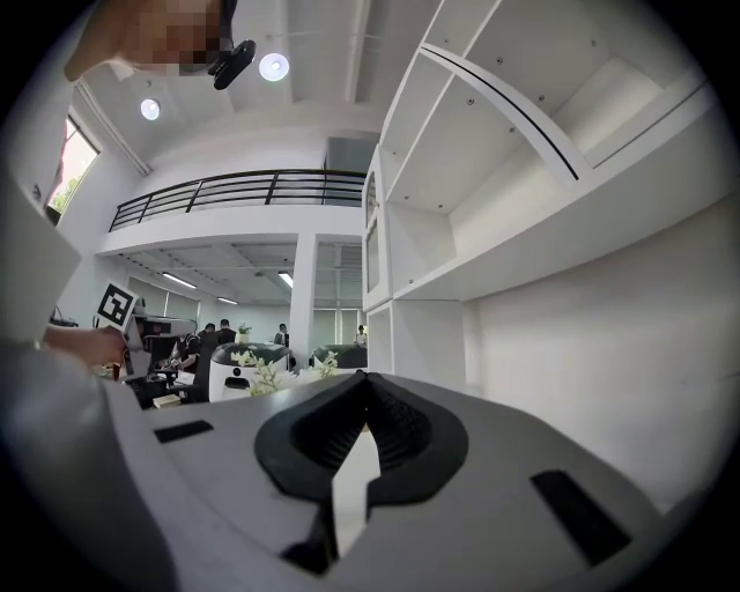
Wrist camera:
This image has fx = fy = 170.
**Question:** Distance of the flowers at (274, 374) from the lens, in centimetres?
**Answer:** Roughly 23.7cm.

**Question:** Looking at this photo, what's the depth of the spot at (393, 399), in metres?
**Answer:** Approximately 0.079m.

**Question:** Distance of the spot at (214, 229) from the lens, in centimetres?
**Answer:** About 183.3cm.

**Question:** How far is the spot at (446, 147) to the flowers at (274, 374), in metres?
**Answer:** Around 0.577m, point to point.

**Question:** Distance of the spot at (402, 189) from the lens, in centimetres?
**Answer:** Looks like 46.4cm.

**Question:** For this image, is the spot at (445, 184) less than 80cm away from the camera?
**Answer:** Yes.

